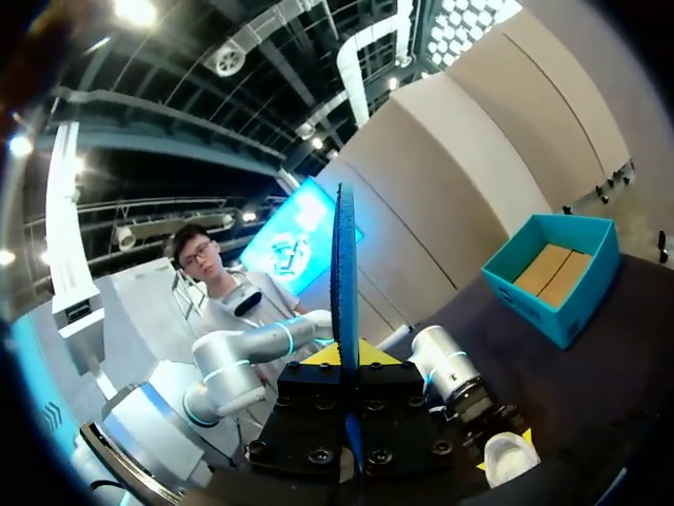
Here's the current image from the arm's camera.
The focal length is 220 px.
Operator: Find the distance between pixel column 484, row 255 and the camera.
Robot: Pixel column 484, row 255 sits about 163.2 centimetres away.
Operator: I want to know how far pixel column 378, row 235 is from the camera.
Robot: The camera is 193.0 centimetres from pixel column 378, row 235.
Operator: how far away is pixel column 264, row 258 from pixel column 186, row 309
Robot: roughly 99.0 centimetres
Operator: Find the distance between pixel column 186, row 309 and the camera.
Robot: Approximately 169.3 centimetres.
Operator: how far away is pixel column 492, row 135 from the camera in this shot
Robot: I'd estimate 140.6 centimetres.
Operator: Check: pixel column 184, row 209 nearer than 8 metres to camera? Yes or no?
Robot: yes
